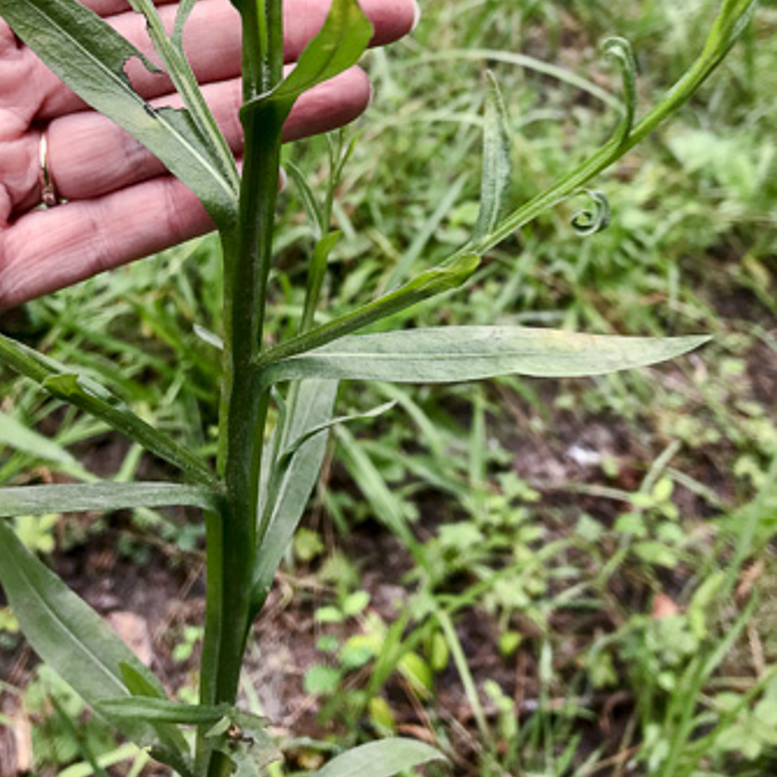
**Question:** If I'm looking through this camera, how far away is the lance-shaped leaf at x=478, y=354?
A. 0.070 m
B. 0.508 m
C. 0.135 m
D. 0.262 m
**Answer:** D

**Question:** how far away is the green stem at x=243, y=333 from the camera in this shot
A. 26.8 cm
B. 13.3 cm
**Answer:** A

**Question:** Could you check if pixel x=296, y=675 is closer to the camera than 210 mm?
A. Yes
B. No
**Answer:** B

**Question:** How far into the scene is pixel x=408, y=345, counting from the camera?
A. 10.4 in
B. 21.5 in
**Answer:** A

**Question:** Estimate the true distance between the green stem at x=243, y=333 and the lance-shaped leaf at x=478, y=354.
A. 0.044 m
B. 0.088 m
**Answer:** A

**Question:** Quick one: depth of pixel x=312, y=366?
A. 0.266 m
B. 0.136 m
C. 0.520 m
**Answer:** A

